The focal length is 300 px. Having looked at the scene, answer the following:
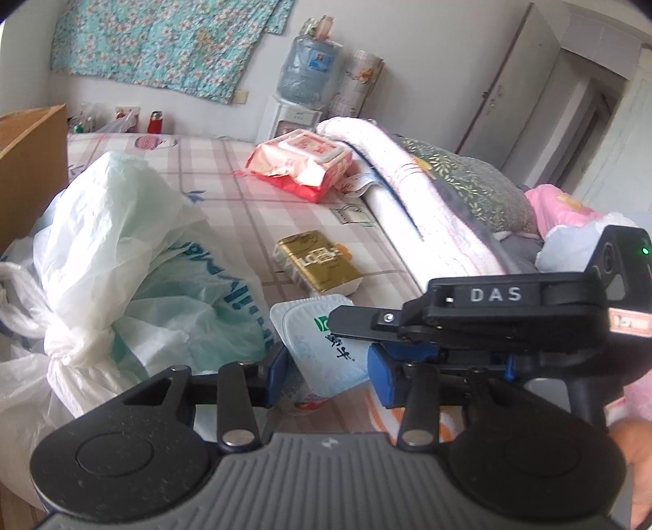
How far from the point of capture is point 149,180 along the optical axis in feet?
0.535

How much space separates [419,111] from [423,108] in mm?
39

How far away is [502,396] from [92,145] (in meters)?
0.603

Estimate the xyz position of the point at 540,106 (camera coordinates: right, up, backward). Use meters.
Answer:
(2.071, 1.702, -2.128)

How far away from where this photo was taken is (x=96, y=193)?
0.382 feet

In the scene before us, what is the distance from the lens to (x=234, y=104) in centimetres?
154.3

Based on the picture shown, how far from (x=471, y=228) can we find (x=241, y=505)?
41.8 centimetres

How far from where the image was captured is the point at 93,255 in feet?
0.324

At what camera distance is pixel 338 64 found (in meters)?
1.477

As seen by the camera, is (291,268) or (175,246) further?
(291,268)

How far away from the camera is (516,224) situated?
1.837 feet

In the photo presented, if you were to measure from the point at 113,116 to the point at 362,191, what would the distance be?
1743 mm

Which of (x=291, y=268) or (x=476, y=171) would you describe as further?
(x=476, y=171)

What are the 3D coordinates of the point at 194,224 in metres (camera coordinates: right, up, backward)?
(-0.095, 0.038, -0.195)

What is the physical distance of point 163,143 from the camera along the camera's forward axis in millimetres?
431

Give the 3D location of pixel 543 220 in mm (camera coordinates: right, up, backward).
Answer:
(542, 148, -635)

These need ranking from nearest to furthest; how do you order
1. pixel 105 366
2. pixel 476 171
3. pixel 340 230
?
1. pixel 105 366
2. pixel 340 230
3. pixel 476 171

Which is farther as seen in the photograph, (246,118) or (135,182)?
(246,118)

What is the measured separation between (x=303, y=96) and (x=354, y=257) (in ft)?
4.853

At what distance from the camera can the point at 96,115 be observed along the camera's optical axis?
1.199 metres

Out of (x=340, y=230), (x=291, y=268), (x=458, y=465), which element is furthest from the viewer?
(x=340, y=230)

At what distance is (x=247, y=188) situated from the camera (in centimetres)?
40.3

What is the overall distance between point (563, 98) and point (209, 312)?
12.363 ft
